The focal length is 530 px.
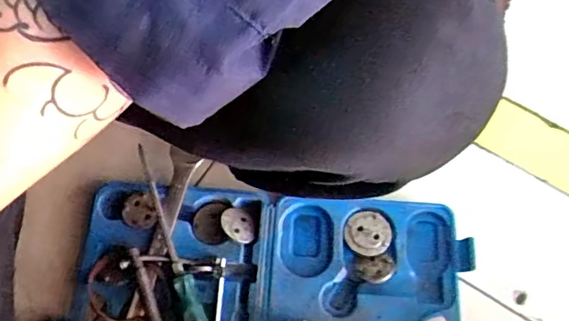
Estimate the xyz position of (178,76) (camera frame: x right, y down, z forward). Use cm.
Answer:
(-3.5, -2.7, 17.1)

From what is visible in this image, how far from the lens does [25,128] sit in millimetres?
198

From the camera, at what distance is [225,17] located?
0.168 meters

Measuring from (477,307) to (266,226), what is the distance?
0.959ft

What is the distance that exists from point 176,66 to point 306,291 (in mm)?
407

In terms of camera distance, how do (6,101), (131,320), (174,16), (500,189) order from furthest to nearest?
(500,189) > (131,320) > (6,101) > (174,16)

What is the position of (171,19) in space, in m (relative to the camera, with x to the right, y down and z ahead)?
(-0.036, -0.045, 0.169)

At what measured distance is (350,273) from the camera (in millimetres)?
547

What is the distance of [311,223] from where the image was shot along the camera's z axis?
0.564m

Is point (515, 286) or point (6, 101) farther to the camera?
point (515, 286)

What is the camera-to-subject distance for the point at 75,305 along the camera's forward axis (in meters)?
0.537

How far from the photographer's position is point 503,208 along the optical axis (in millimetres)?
561

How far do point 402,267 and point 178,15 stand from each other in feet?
1.396

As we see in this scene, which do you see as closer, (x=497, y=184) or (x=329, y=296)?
(x=329, y=296)

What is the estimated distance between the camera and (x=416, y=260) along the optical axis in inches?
21.18

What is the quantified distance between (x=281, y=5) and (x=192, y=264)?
41.1cm

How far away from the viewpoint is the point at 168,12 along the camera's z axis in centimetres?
16.9

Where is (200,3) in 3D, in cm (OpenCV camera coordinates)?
(-2.7, -5.0, 16.8)

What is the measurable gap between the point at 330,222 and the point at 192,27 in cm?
41.5

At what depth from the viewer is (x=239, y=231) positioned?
55.7 cm

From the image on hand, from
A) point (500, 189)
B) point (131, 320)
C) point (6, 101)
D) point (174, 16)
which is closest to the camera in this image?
point (174, 16)

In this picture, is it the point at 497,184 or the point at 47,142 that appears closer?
the point at 47,142

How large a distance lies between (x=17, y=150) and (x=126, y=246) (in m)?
0.366
